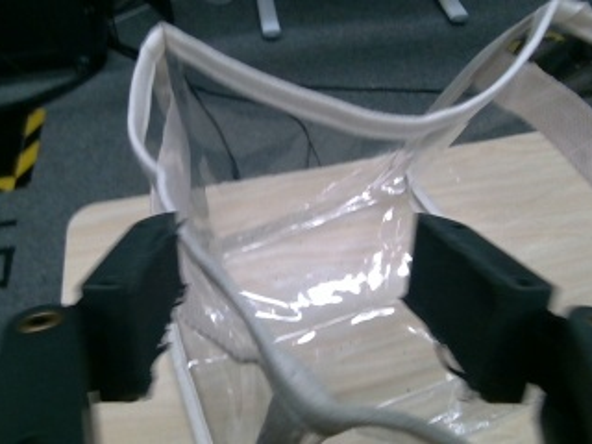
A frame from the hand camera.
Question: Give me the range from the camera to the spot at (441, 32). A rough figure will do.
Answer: approx. 1.6 m

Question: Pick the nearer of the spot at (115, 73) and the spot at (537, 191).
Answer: the spot at (537, 191)

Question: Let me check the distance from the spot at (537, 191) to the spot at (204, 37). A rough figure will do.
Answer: approx. 1.5 m

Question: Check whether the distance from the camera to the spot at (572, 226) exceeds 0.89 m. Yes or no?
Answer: no

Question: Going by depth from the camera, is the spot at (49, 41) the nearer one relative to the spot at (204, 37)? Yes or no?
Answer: yes

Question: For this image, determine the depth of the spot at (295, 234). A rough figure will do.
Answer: approx. 0.3 m

